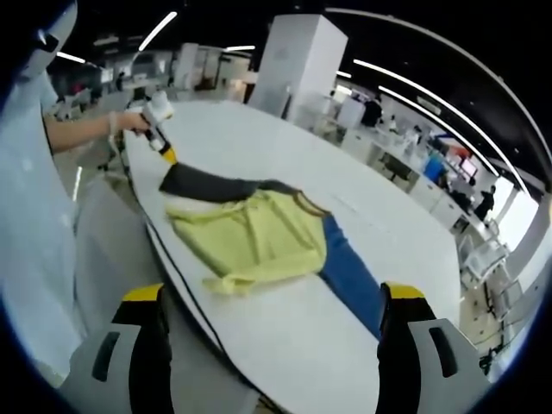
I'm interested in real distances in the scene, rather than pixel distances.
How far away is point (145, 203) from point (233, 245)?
0.263m

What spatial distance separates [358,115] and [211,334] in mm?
2726

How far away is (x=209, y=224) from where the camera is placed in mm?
397

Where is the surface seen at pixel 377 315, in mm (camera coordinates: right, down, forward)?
(231, 241, 306)

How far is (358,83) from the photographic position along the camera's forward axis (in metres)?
5.179

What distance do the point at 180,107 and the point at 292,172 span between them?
115.9cm

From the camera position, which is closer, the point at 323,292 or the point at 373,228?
the point at 323,292

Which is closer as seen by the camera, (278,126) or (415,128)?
(278,126)

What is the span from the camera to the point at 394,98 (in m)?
4.740

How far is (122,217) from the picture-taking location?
333 millimetres

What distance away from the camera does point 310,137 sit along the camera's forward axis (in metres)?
1.186

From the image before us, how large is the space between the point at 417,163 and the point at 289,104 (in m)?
2.090

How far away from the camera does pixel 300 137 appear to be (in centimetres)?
110.9

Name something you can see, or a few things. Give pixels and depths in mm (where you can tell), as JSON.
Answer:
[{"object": "blue sleeve", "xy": [350, 275], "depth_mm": 381}, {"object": "dark sleeve", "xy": [207, 183], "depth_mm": 493}, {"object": "black cable", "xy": [187, 287]}]

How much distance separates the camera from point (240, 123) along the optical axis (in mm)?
1054

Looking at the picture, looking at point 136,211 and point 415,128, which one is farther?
point 415,128

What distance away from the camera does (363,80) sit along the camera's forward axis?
5017mm

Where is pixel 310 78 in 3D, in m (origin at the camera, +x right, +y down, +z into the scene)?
(0.617, -2.103, 2.429)
